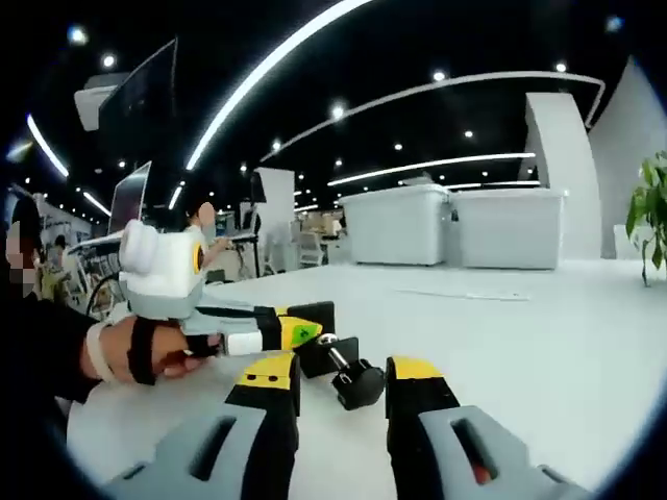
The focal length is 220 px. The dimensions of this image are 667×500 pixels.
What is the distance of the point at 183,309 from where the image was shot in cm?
12.6

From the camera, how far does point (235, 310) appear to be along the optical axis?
0.580ft

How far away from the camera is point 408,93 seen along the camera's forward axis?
2.29m

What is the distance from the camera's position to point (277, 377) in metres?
0.08

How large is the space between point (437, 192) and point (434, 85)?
8.170 feet

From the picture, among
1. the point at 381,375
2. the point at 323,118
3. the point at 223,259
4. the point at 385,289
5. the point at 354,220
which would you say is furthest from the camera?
the point at 323,118

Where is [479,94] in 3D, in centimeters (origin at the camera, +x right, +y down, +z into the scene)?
(194.7, -224.0, 210.9)

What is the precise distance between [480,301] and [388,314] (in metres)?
0.17

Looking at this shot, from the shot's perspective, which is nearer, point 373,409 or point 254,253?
point 373,409

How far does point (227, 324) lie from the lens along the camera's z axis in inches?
5.95

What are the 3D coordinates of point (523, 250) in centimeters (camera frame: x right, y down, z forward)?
(53.0, 0.2, 49.1)

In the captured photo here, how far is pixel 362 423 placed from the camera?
112mm

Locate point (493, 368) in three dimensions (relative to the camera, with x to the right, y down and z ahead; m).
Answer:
(0.134, 0.106, 0.142)

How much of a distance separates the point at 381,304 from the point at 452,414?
32.5 cm

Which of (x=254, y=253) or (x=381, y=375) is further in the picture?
(x=254, y=253)

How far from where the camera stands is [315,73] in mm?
2125

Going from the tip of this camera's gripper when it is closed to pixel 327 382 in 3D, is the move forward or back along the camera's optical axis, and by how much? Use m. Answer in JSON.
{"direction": "forward", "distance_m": 0.035}

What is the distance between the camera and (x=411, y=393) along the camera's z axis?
0.07 m

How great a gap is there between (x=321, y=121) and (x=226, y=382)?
3.82m

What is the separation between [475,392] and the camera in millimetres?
120

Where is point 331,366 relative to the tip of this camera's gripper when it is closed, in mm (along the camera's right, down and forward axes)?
(-22, 45, 43)

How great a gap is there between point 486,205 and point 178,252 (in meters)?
0.70

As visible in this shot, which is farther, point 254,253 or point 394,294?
point 254,253

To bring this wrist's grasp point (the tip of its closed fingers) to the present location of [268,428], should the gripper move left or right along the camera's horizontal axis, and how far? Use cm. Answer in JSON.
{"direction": "left", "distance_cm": 3.6}

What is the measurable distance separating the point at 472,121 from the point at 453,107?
1.746 ft

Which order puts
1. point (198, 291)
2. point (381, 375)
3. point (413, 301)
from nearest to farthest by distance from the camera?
point (381, 375) → point (198, 291) → point (413, 301)

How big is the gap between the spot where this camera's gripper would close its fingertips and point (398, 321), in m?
0.18
